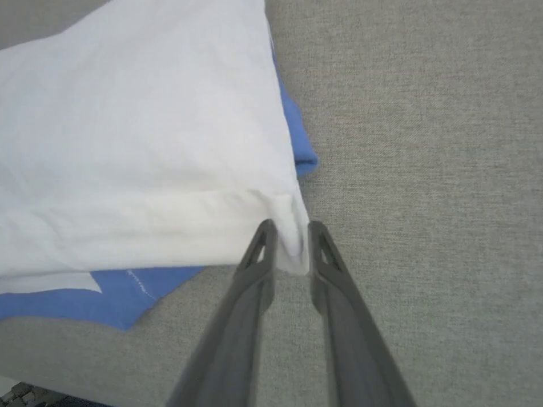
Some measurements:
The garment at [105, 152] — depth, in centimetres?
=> 14.3
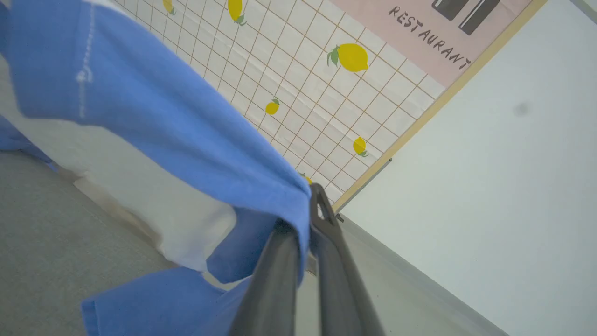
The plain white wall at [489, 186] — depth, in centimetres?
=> 67.9
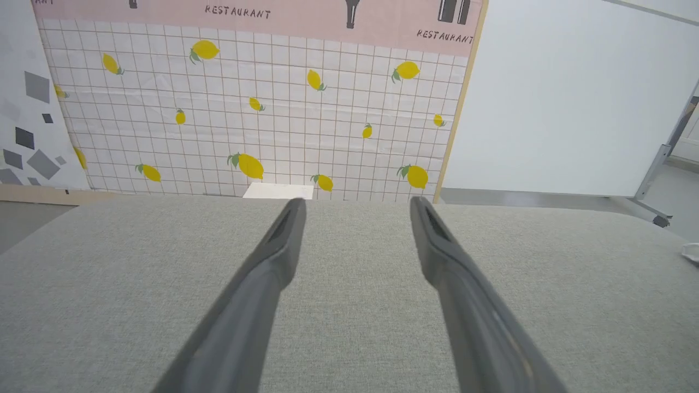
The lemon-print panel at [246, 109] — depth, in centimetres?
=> 83.9
